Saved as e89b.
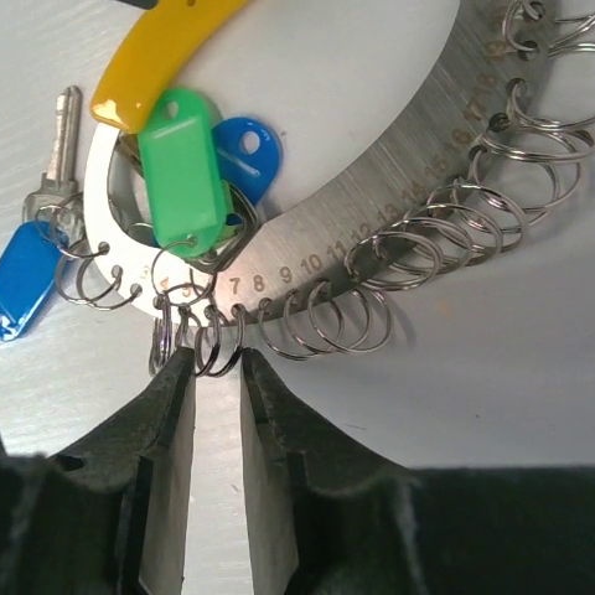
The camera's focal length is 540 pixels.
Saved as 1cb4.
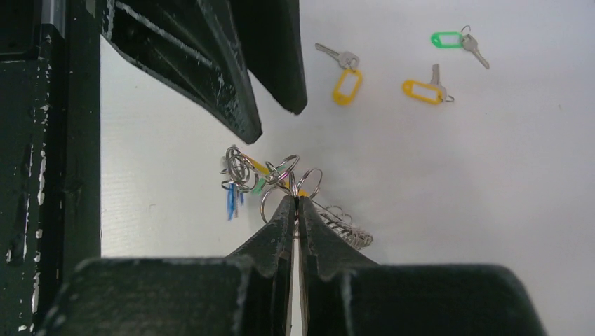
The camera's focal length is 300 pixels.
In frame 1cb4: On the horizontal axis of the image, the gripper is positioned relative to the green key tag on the left.
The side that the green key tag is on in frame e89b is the left.
